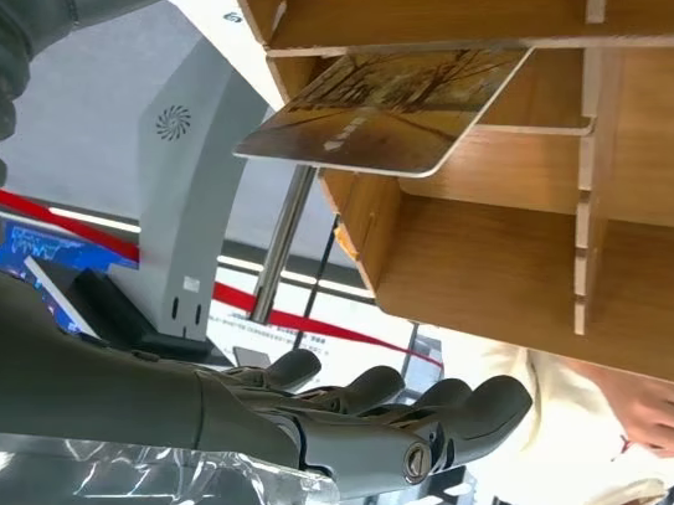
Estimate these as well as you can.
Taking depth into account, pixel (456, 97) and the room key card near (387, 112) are 16 millimetres apart.
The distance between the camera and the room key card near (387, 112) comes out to 126 millimetres.
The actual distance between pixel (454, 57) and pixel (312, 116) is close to 40 millimetres.
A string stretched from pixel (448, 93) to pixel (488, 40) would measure 23 millimetres.
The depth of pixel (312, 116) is 135 millimetres.
